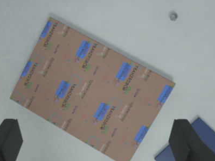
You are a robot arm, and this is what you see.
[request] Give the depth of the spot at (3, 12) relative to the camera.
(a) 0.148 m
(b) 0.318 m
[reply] b
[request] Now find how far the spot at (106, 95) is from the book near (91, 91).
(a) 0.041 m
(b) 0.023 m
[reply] b
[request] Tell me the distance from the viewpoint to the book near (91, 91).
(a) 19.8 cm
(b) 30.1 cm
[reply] b
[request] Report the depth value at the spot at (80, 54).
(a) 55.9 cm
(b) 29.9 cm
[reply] b
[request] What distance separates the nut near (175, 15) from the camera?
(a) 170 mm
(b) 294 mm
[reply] b
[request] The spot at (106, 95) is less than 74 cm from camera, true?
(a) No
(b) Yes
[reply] b
